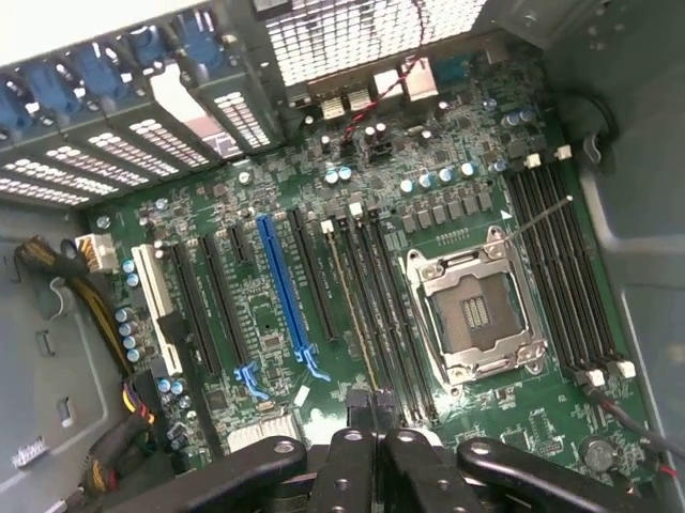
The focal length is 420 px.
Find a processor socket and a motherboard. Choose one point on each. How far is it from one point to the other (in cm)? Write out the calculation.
Processor socket: at (478, 320), depth ≈ 27.8 cm
Motherboard: at (410, 259), depth ≈ 27.9 cm
Offset in the image plane ≈ 6.1 cm
Depth offset = 27.9 - 27.8 = 0.1 cm
Straight-line distance = √(offset in the image plane² + depth offset²) = √(6.1² + 0.1²) = 6.1 cm
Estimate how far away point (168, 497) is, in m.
0.080
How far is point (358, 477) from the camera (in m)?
0.087
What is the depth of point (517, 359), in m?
0.275
